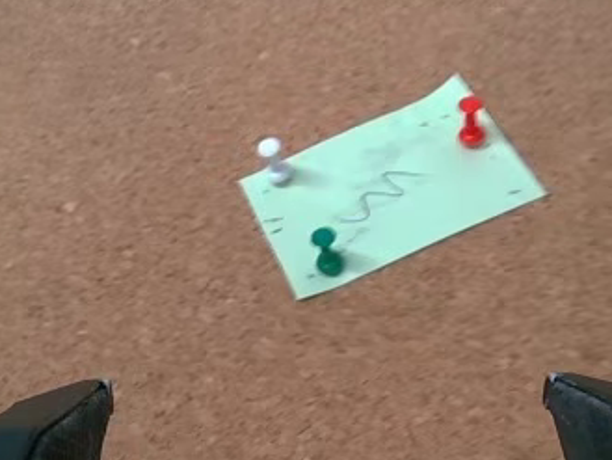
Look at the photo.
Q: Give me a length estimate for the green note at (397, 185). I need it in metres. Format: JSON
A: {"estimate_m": 0.075}
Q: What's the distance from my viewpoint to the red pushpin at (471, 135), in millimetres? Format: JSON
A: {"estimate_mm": 215}
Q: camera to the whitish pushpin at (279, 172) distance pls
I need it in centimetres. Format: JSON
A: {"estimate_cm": 22.2}
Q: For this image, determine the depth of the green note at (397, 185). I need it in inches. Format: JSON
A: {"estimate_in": 8.5}
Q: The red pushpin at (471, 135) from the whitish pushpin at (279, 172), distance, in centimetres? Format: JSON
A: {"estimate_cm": 5.7}
